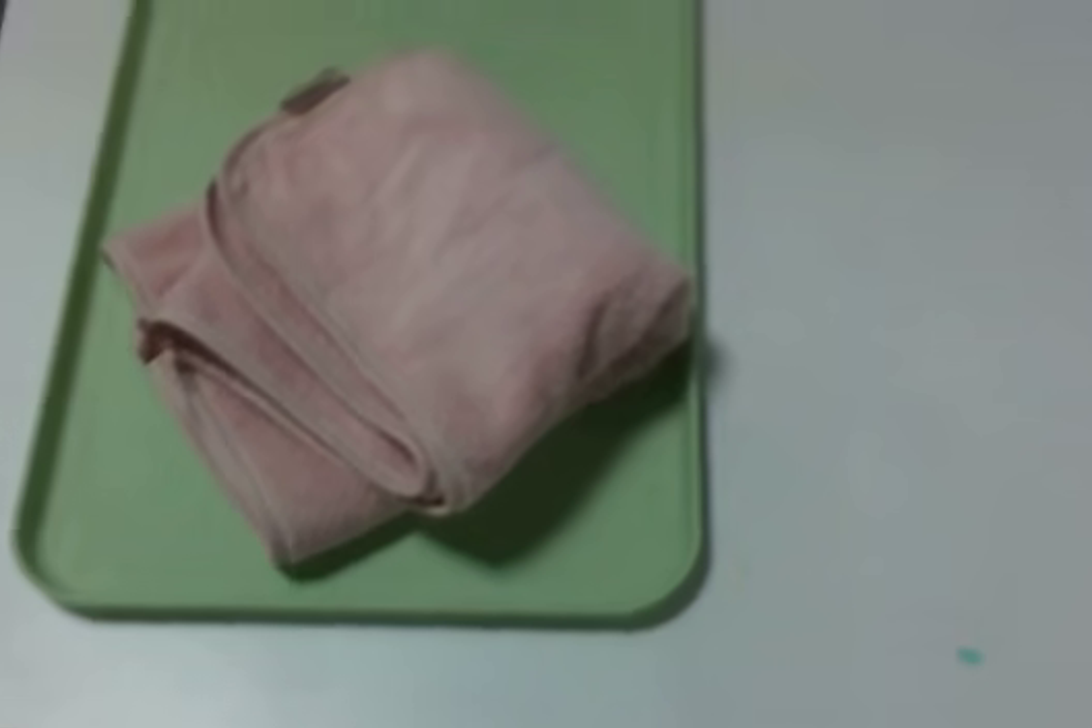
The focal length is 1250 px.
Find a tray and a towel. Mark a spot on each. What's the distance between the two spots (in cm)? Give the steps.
Tray: pixel (604, 123), depth ~ 54.8 cm
Towel: pixel (400, 288), depth ~ 45.5 cm
Difference in the image plane ~ 11.9 cm
Depth difference = 54.8 - 45.5 = 9.3 cm
Distance = sqrt(difference in the image plane**2 + depth difference**2) = sqrt(11.9**2 + 9.3**2) = 15.1 cm
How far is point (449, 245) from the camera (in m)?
0.456
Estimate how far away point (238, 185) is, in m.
0.478
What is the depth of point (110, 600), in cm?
46.2
